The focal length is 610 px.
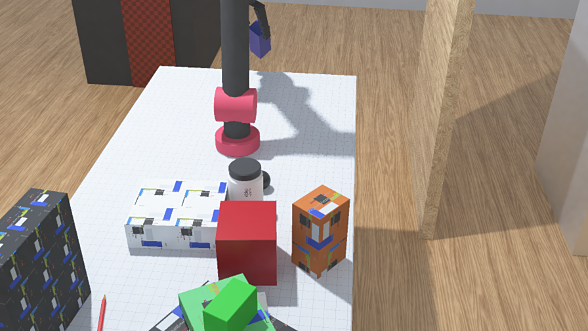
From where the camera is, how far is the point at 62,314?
900 mm

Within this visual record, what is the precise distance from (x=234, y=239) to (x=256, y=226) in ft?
0.15

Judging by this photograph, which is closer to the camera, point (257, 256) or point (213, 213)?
point (257, 256)

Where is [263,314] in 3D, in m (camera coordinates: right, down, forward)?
(-0.043, 0.211, 0.863)

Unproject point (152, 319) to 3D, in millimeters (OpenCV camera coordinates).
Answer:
(-218, 237, 935)

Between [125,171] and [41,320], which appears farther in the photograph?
[125,171]

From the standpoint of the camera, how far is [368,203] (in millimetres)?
2205

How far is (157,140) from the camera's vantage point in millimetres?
1377

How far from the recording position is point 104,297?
0.96 metres

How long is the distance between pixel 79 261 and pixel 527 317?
4.388 ft

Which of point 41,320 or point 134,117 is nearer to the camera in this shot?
point 41,320

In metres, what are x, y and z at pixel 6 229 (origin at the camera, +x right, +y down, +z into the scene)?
(-0.380, 0.084, 0.801)

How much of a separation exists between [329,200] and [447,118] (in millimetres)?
913

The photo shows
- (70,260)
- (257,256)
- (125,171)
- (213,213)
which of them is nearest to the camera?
(70,260)

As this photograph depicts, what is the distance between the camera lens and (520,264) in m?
1.94

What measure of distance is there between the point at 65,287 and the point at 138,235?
17.9 cm

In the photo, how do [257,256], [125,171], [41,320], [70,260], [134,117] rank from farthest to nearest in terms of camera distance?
[134,117] > [125,171] > [257,256] > [70,260] > [41,320]

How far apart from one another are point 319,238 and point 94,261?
0.39 metres

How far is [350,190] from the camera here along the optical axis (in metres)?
1.22

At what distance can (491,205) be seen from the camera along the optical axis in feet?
7.22

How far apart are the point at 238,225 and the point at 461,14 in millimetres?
967

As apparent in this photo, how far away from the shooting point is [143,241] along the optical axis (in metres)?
1.06

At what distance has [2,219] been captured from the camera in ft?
2.68
